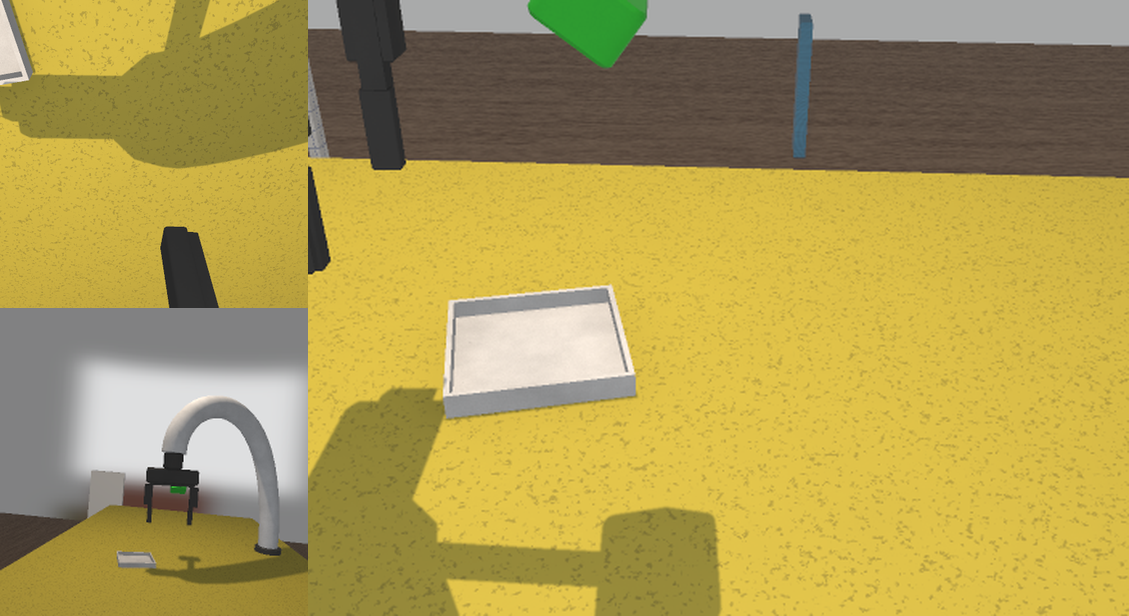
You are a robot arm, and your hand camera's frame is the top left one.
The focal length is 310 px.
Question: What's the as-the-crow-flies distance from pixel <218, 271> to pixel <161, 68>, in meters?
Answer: About 0.256 m.

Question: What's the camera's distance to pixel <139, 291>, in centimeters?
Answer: About 37.8 cm.

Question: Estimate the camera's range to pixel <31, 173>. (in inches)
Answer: About 9.9 in.

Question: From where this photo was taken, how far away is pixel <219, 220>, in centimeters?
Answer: About 31.3 cm.

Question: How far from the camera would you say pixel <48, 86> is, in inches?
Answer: About 8.2 in.

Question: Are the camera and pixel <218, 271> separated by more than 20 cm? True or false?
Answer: True.

